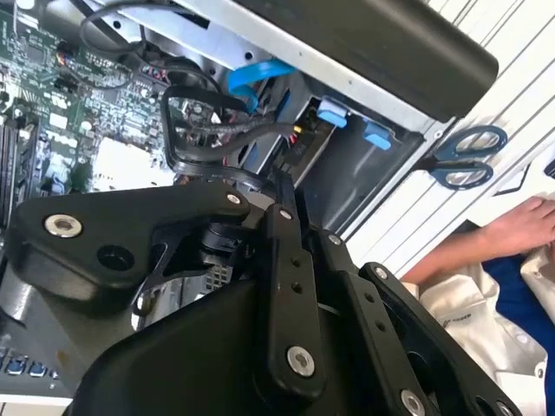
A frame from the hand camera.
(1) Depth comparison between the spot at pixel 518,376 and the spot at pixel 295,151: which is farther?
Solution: The spot at pixel 518,376.
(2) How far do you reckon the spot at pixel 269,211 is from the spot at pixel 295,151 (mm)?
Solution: About 87 mm.
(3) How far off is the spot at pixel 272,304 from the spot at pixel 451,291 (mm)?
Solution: About 639 mm.
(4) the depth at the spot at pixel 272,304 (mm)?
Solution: About 77 mm.
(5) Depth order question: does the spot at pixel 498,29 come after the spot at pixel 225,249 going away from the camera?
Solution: Yes.
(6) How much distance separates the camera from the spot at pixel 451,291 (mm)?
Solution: About 616 mm.
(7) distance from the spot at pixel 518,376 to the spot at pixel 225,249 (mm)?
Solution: About 589 mm.
